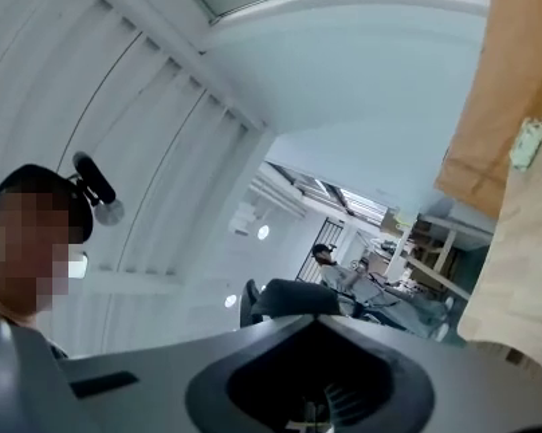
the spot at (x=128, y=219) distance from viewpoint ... 168.3 centimeters
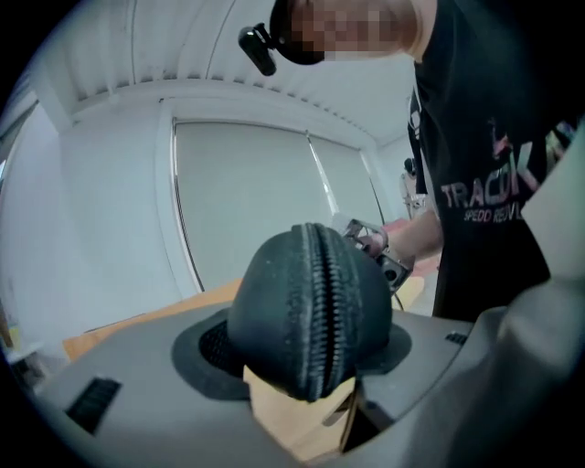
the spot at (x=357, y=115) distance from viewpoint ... 207.9 centimeters
